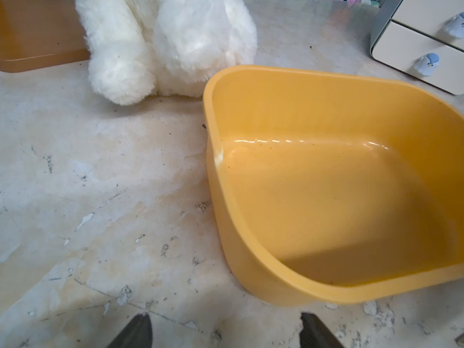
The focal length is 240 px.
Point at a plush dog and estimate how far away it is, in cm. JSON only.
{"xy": [168, 29], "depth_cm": 13.6}
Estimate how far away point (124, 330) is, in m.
0.075
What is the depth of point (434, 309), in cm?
17.8
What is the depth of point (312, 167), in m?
0.227
